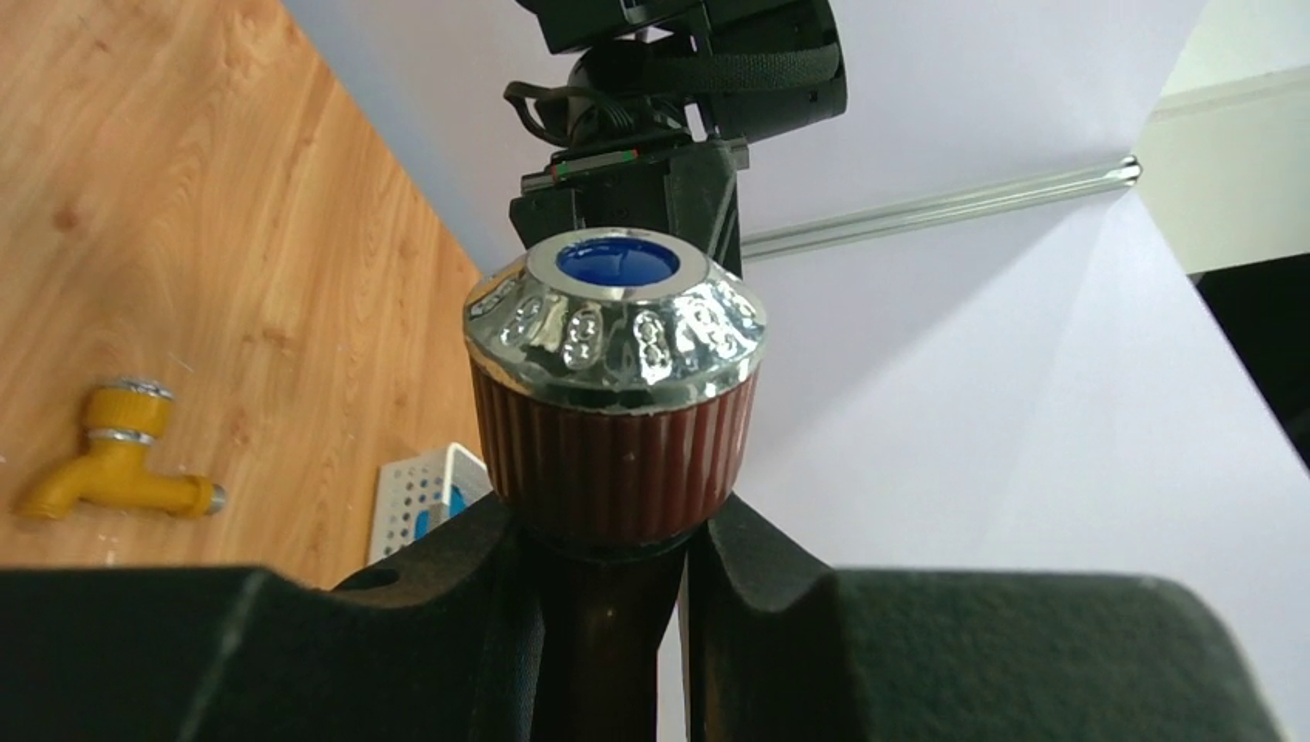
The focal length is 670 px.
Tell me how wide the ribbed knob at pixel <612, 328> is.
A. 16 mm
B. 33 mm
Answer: B
